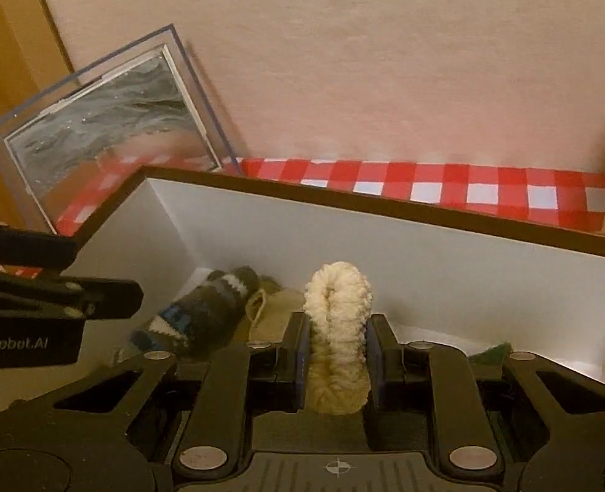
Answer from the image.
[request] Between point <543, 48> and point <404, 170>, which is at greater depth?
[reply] Point <404, 170>
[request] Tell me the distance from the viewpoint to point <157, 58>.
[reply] Roughly 404 millimetres
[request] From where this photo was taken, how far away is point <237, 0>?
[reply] Roughly 382 millimetres
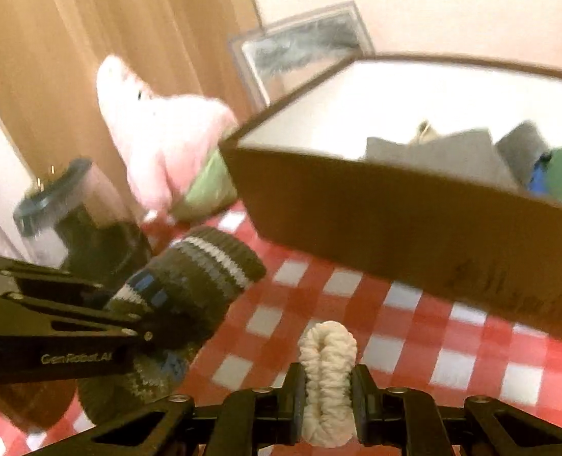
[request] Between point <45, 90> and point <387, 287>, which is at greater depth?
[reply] Point <45, 90>
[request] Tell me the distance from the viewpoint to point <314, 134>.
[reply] Roughly 434 millimetres
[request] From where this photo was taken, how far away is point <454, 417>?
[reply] Roughly 77 millimetres
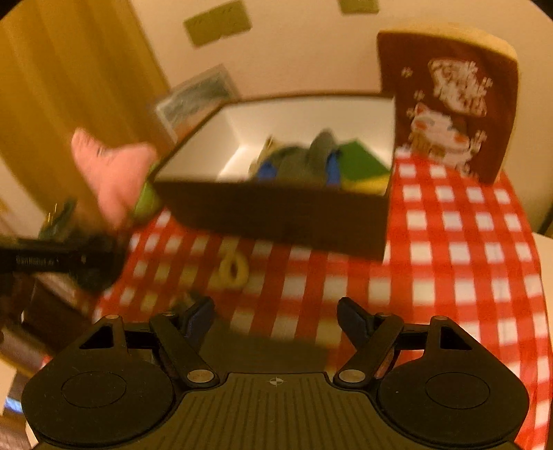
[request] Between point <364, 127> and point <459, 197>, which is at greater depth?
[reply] Point <364, 127>
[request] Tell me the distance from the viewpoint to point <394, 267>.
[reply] Roughly 289 millimetres
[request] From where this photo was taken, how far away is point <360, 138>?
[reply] Roughly 424 millimetres
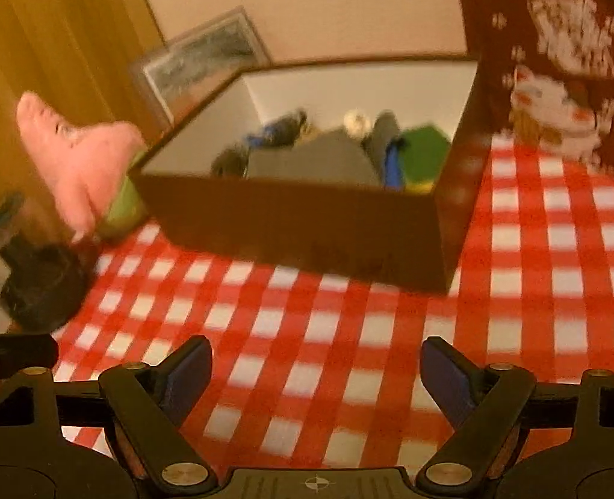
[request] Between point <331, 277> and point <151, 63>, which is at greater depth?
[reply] Point <151, 63>
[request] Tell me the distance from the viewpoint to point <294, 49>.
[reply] Roughly 728 millimetres
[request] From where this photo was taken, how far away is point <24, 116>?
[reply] Roughly 519 millimetres
